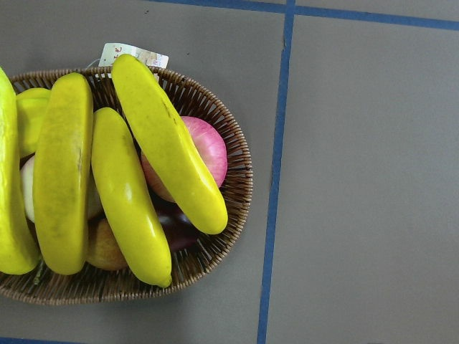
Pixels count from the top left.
Does the banana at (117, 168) have a width above 1.6 cm? Write 1 for yes and 0 for no. -> 1
What vertical direction in the picture is the wicker basket at (91, 286) from the banana, up or down? -> Down
